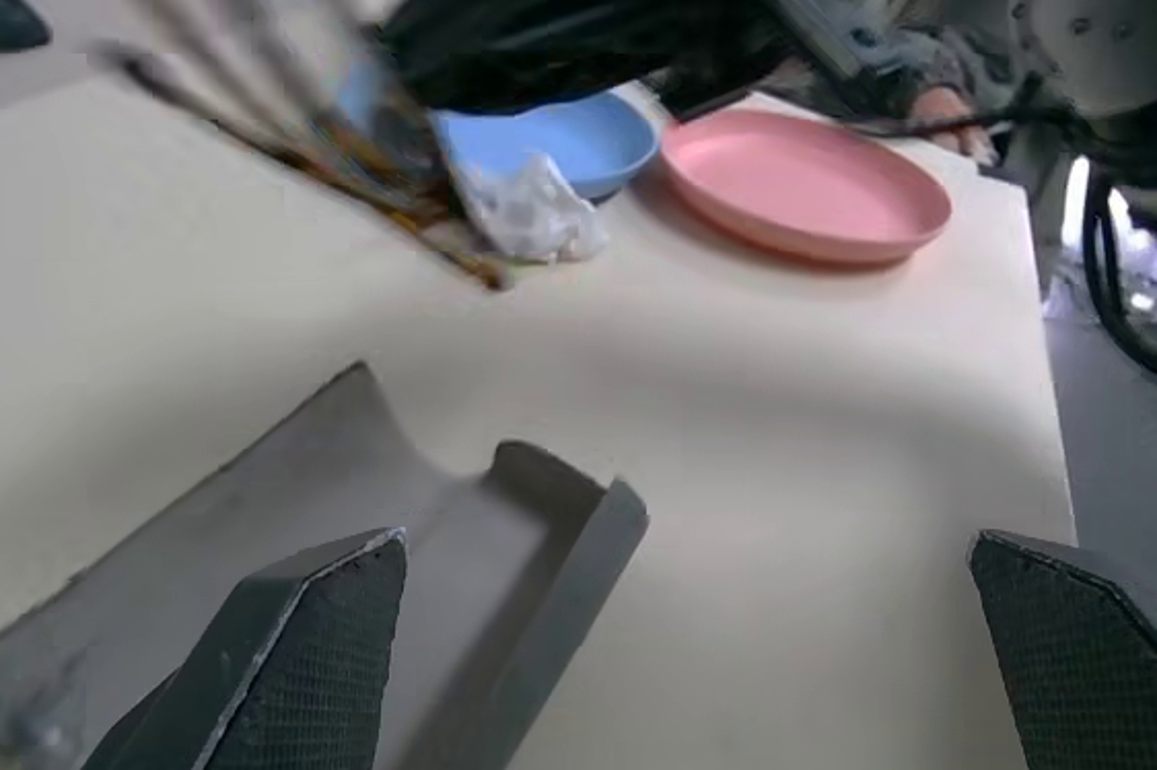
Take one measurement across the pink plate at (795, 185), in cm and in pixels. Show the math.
Actual span ≈ 19.0 cm
Edge pixels: (664, 152), (946, 223)
Span in the image = √((946 - 664)² + (223 - 152)²) = 291 px
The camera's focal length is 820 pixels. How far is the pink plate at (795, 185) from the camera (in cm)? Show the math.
Depth = focal length × actual span / span in the image = 820 × 19.0 / 291 = 53.5 cm
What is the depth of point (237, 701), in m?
0.062
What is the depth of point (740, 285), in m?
0.442
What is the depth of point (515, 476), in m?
0.281
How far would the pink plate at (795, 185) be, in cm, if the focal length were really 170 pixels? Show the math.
Depth = focal length × actual span / span in the image = 170 × 19.0 / 291 = 11.1 cm
